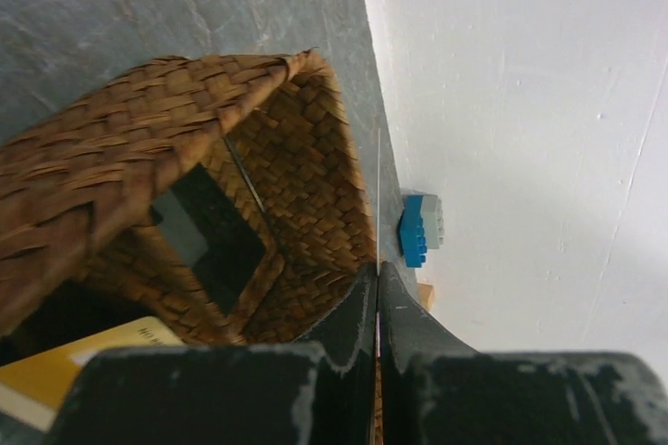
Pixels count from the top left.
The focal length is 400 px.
Reading the photo row by row from the top, which of the blue brick at (418,227) or the gold-tan credit card at (58,366) would you reach first?
the blue brick

If you push the blue brick at (418,227) sideways from its left side, as seen from the camera, does it move toward the gripper or away from the gripper?
away from the gripper

Suppose another picture is butted against this photo's right edge. Is the gold-tan credit card at (58,366) nearer that shared border than the opposite edge?
no

Which border of the image, left or right, is farther from the gold-tan credit card at (58,366)?
right

Which way should the brown woven divided basket at (124,103) slide to reach the farther side edge of the photo, right or left?
right

